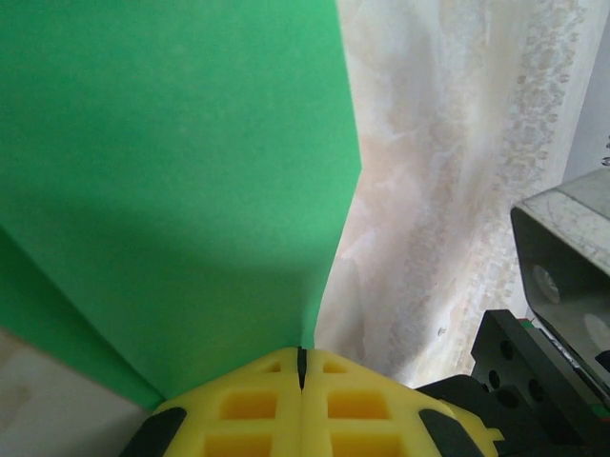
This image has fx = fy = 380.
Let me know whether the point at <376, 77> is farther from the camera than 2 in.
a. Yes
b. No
a
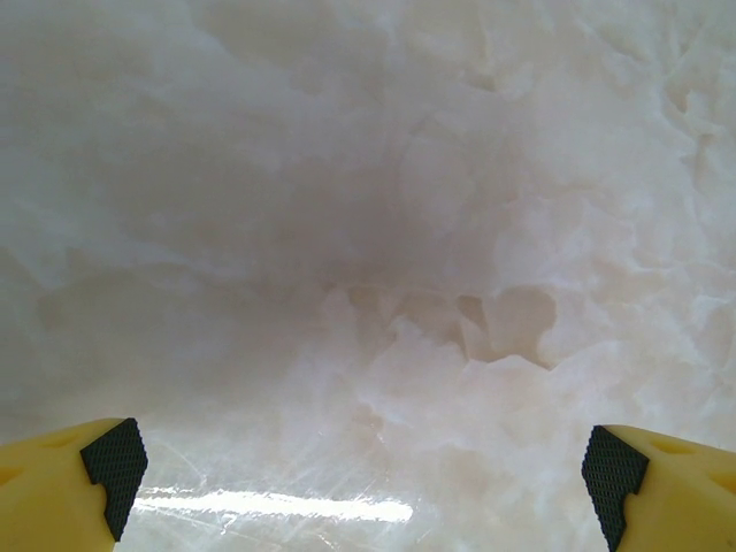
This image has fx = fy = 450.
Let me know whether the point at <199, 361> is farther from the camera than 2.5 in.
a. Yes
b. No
a
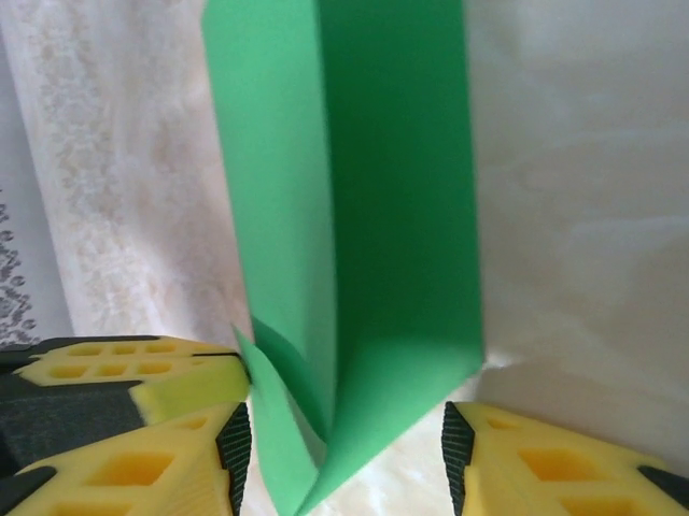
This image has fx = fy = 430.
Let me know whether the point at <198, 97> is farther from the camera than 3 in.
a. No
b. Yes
b
